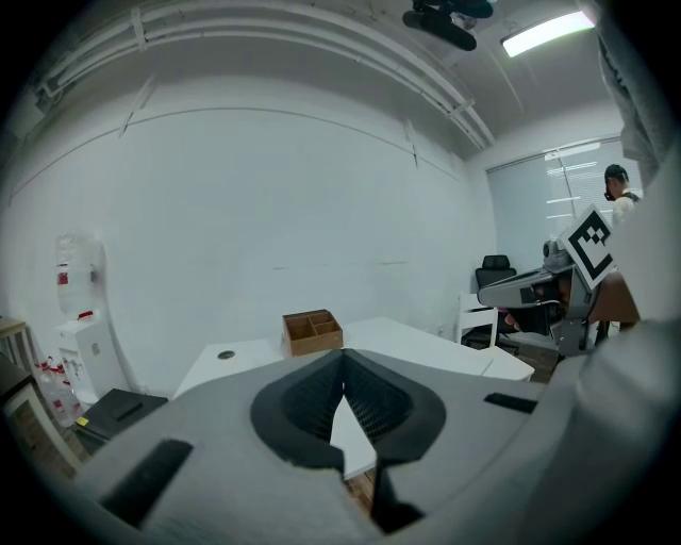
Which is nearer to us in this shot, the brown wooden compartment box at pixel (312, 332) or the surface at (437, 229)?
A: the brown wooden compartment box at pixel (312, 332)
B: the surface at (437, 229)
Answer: A
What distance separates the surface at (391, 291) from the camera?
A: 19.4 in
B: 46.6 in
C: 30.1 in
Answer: B
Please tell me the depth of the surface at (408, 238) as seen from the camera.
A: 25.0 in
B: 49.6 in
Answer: B
